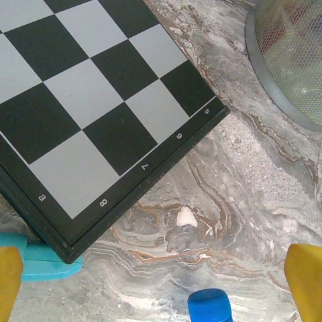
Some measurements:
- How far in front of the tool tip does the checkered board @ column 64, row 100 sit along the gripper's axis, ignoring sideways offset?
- approximately 10.3 cm
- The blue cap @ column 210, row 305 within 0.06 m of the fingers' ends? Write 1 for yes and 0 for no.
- 0
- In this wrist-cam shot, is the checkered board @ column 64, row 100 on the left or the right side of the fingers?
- left
